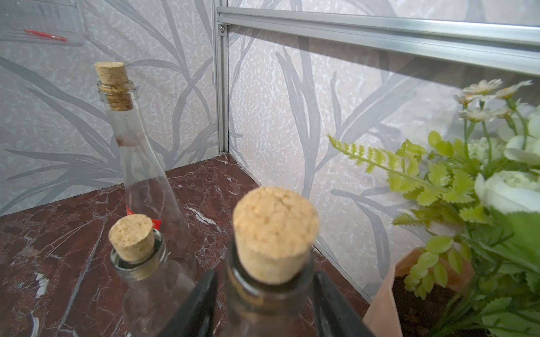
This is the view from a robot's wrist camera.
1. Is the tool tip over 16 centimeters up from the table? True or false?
True.
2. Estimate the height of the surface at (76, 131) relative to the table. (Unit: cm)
13 centimeters.
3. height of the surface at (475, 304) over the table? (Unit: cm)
20 centimeters.
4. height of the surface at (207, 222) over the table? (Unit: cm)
0 centimeters.
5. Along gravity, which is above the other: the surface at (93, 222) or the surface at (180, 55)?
The surface at (180, 55).
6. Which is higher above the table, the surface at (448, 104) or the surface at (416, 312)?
The surface at (448, 104).
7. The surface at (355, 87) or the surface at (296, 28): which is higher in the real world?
The surface at (296, 28).
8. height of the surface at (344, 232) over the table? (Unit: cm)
6 centimeters.
